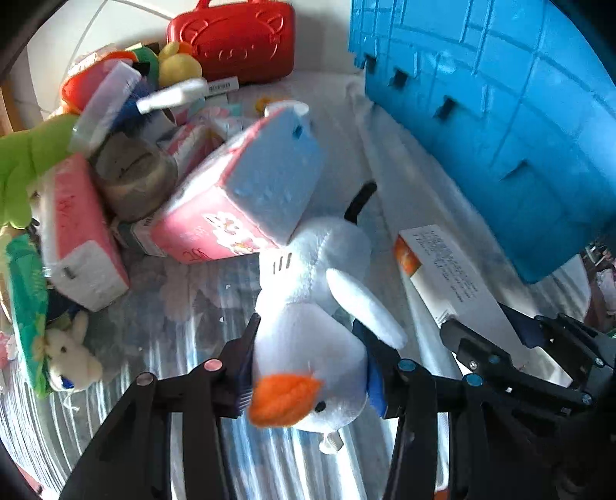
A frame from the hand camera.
Q1. Find the distance between the spot at (230, 370) and the camera.
A1. Around 7.5 cm.

Q2. Would the spot at (443, 409) be more than 10 cm from the camera in this shot?
A2. No.

Q3. how far away is the spot at (349, 449) from the camera in this shot
A3. Around 11.8 cm.

Q4. Need depth of the spot at (337, 281) from the camera.
A4. Around 10.5 cm.

Q5. Compute the depth of the spot at (360, 86) in camera coordinates.
A5. Around 47.9 cm.

Q6. Straight-line distance, the spot at (380, 234) to the spot at (443, 409)?
A6. Around 17.4 cm.

